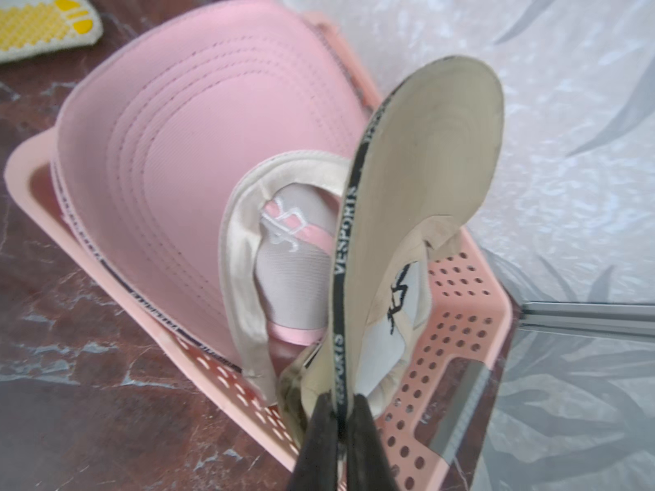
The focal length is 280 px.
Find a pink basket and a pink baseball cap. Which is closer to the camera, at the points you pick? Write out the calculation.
Pink basket: at (467, 329), depth ≈ 27.7 cm
Pink baseball cap: at (211, 128), depth ≈ 15.3 cm
Compare the depths: 15.3 < 27.7
Closer to the camera: pink baseball cap
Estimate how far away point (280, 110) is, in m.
0.170
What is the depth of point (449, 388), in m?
0.243
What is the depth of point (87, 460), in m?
0.172
